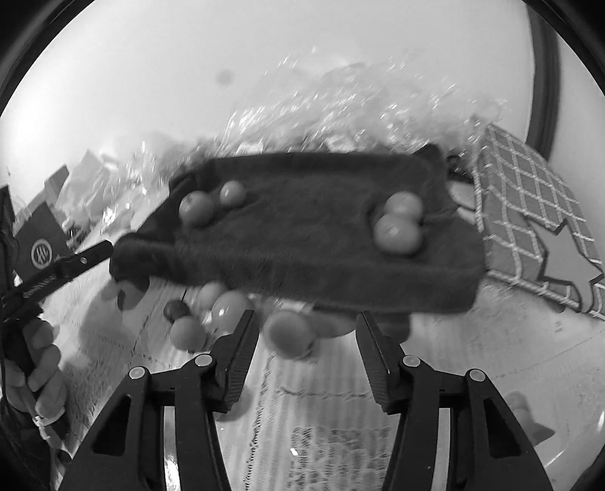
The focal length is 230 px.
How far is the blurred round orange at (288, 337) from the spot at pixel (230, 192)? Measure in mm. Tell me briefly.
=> About 193 mm apart.
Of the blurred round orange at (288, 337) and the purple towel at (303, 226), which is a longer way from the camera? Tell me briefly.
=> I think the purple towel.
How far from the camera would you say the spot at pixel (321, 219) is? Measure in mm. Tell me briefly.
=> 242 mm or so.
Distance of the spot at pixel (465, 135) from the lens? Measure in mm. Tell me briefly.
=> It's roughly 236 mm from the lens.
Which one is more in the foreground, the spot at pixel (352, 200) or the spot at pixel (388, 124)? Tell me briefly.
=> The spot at pixel (352, 200), I think.
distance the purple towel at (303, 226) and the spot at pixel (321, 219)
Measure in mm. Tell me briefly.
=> Estimated: 21 mm.
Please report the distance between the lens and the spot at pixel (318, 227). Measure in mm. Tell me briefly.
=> Roughly 234 mm from the viewpoint.
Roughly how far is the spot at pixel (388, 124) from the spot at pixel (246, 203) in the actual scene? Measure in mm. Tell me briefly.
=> It comes to 252 mm.
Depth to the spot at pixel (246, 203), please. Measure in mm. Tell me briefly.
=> About 279 mm from the camera.
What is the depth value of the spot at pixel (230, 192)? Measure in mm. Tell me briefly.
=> I'd estimate 259 mm.
